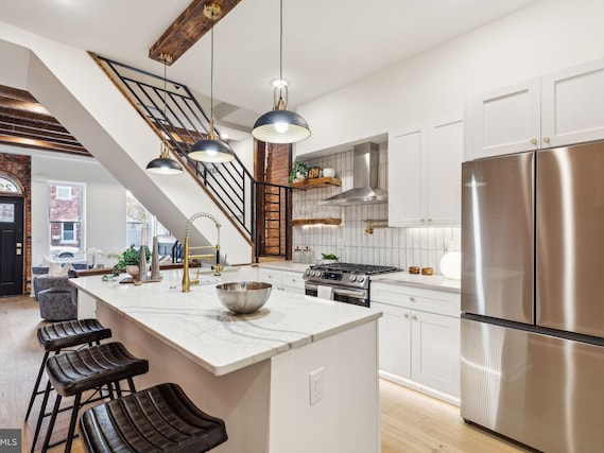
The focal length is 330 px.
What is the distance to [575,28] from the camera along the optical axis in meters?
2.33

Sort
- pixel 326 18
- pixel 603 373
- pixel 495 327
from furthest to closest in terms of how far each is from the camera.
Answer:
pixel 326 18 → pixel 495 327 → pixel 603 373

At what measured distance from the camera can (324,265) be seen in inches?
148

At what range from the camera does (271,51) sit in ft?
10.4

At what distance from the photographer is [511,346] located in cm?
217

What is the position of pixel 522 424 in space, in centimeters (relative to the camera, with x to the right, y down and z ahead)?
(136, 123, 212)

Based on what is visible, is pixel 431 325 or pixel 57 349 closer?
pixel 57 349

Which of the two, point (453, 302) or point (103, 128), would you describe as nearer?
point (453, 302)

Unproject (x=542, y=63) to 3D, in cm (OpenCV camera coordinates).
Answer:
(173, -117, 247)

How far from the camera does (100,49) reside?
312cm

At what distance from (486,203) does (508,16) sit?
153cm

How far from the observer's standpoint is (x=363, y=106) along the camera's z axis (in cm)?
366

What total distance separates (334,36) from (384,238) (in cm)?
208

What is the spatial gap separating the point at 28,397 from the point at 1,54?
2.97 m

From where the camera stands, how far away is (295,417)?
4.27 feet

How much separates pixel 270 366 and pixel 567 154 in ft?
6.73

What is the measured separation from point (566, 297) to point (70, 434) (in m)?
2.70

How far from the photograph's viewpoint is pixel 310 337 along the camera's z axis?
1.33m

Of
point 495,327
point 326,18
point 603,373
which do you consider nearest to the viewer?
point 603,373

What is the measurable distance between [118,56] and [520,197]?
12.3 ft

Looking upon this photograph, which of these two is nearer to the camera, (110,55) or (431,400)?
(431,400)

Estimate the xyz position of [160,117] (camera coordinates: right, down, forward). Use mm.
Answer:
(-2154, -1664, 4972)

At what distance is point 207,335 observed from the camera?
1348 mm
